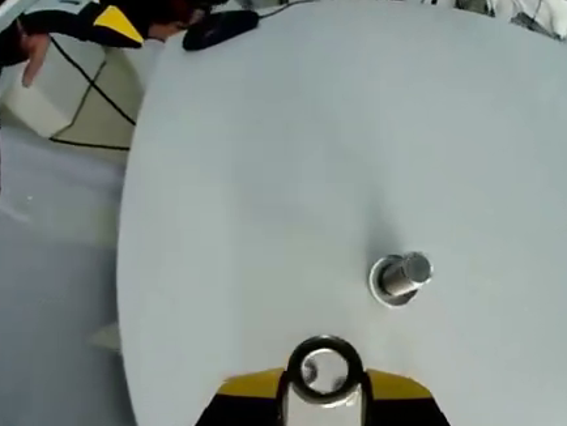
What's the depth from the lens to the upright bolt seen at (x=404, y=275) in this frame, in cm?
12.7
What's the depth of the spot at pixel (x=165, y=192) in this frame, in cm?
24.6
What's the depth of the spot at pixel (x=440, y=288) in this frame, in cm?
17.8
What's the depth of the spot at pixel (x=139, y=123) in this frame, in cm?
29.3
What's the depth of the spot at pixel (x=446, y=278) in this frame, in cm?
17.9
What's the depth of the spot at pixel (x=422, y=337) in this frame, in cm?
16.7
